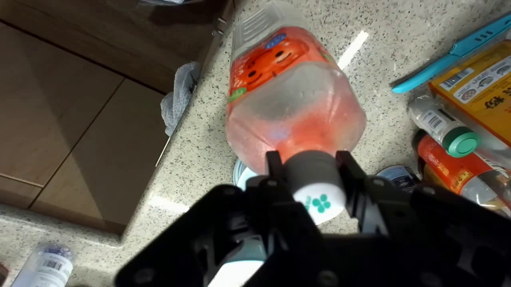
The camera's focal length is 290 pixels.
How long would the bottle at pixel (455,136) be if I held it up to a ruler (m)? approx. 0.116 m
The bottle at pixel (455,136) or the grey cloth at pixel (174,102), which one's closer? the bottle
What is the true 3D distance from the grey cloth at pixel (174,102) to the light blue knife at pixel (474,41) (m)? approx. 0.482 m
